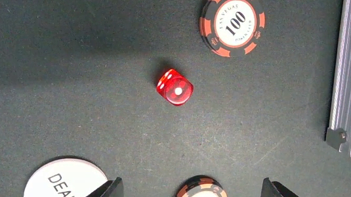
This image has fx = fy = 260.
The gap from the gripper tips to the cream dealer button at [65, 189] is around 9.6 centimeters.
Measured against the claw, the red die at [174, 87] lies left.
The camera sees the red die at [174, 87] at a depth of 14.2 centimeters.
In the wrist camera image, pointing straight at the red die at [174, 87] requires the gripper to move up.
